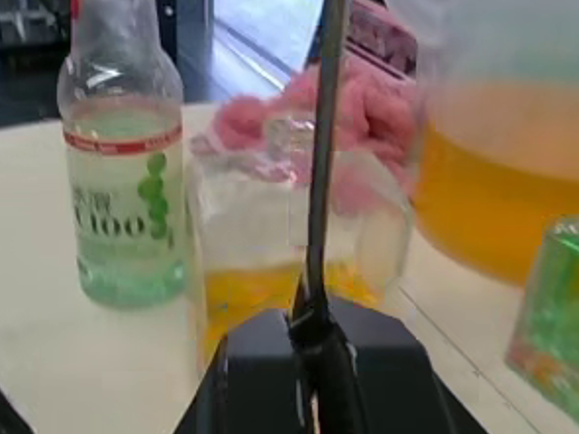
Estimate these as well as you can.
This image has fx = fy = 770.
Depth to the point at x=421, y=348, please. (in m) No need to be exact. 0.08 meters
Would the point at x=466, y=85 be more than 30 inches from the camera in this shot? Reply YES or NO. NO
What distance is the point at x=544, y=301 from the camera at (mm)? 383 millimeters
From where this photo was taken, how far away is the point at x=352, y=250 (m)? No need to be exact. 0.33 meters
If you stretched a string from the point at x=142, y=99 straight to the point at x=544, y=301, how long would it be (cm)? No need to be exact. 22 centimeters
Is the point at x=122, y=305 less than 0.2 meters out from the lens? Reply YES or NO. NO
